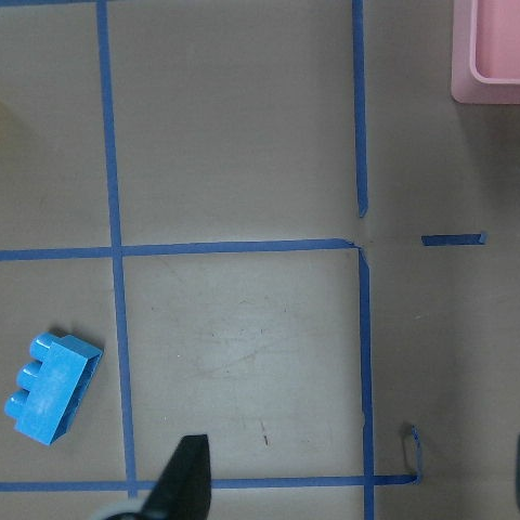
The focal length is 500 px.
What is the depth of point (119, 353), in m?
0.500
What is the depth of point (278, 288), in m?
0.491
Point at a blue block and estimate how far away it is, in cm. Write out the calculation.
Position in the image: (54, 381)
Endpoints: (27, 436), (72, 336)
Span in pixels = sqrt((72 - 27)**2 + (436 - 336)**2) = 110 px
Physical span ~ 10.1 cm
Depth = focal length * physical span / span in pixels = 500 * 10.1 / 110 = 45.9 cm
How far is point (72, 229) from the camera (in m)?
0.490
